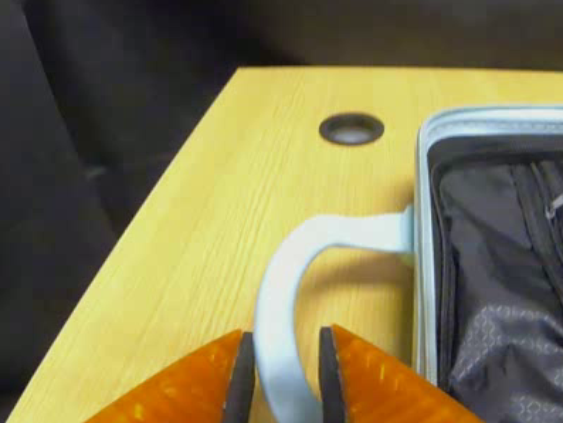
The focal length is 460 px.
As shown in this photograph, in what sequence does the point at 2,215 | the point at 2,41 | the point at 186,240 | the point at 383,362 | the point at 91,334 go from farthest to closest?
the point at 2,215
the point at 2,41
the point at 186,240
the point at 91,334
the point at 383,362

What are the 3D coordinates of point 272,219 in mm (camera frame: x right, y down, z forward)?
(-5, 6, 273)

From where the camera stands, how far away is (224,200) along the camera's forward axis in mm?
288

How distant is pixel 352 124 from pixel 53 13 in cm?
35.9

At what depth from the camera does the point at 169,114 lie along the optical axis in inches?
20.66

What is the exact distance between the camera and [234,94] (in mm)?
409

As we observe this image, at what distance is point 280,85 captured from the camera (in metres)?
0.418

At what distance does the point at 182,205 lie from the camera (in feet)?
0.934

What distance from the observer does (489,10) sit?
0.378 m

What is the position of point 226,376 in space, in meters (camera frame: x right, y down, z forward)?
(-0.016, 0.053, 0.118)

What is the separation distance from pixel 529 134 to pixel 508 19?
243 mm

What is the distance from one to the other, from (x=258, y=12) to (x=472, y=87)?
240 mm

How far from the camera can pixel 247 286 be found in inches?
9.17

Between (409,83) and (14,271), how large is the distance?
50.3 centimetres

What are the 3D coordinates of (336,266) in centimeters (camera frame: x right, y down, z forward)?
(3.0, 3.4, 24.3)

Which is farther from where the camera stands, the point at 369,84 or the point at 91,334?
the point at 369,84

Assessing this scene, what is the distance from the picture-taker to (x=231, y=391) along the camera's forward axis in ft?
0.361

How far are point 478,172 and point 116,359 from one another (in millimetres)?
215

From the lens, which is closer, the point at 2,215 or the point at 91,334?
the point at 91,334

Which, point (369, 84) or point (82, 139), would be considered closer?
point (369, 84)

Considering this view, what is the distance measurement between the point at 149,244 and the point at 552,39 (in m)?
0.447

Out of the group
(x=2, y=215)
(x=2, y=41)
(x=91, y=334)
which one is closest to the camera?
(x=91, y=334)

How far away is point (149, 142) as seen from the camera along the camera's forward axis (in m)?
0.546
